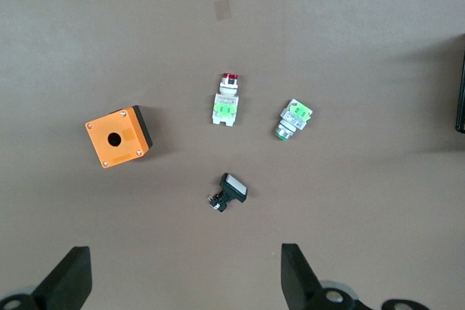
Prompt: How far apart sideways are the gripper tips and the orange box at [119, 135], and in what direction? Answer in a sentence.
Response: To be in line with the orange box at [119, 135], the fingertips should slide 12.8 cm to the left.

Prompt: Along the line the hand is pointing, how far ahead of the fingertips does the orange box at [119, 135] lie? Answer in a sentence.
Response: The remaining forward travel before the fingers are even with the orange box at [119, 135] is 33.9 cm.

